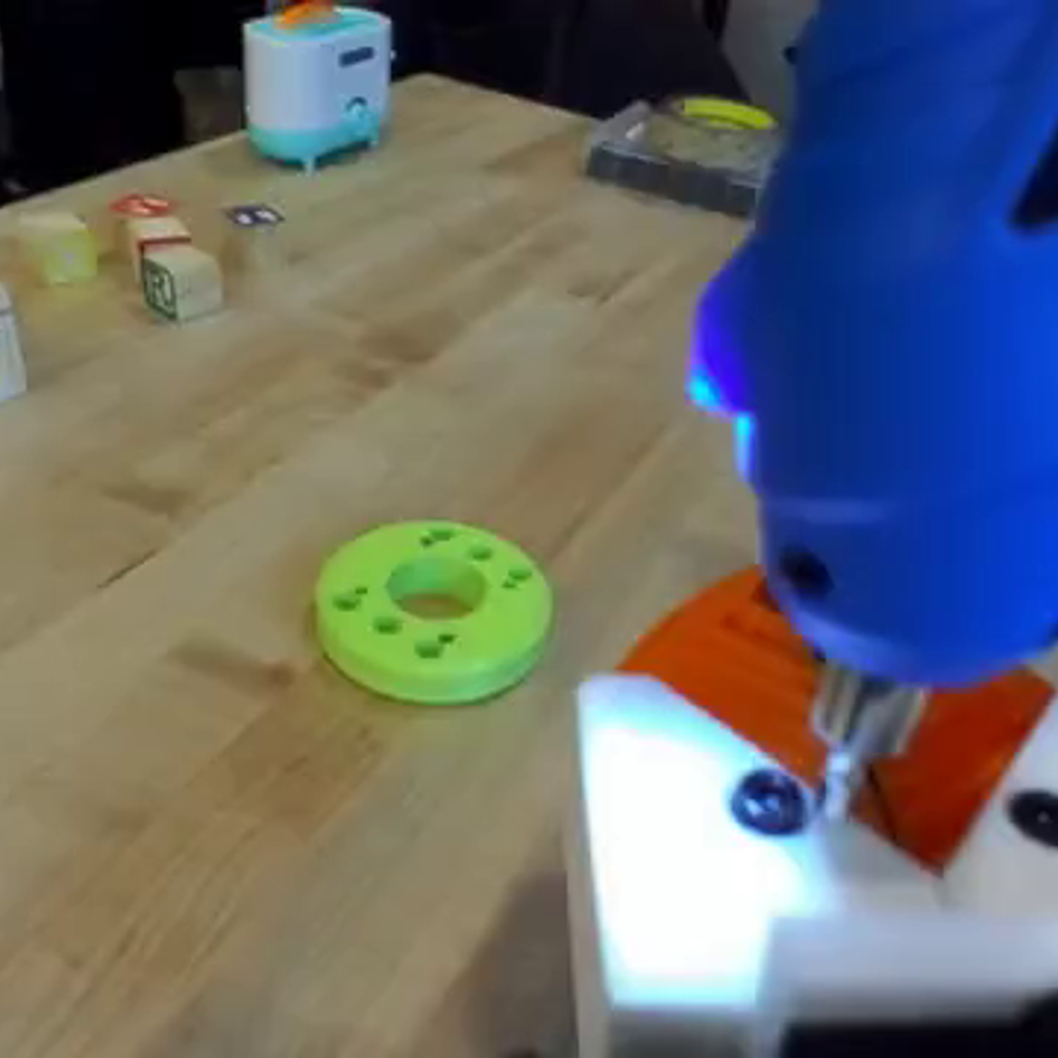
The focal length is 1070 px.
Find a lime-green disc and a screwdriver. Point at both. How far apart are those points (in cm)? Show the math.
Lime-green disc: pixel (436, 612), depth ≈ 41.9 cm
Screwdriver: pixel (985, 324), depth ≈ 8.8 cm
Offset across the image ≈ 8.9 cm
Depth offset = 41.9 - 8.8 = 33.1 cm
Total distance = √(offset across the image² + depth offset²) = √(8.9² + 33.1²) = 34.3 cm
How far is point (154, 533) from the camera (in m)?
0.439
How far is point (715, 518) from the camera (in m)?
0.498
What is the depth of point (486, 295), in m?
0.665
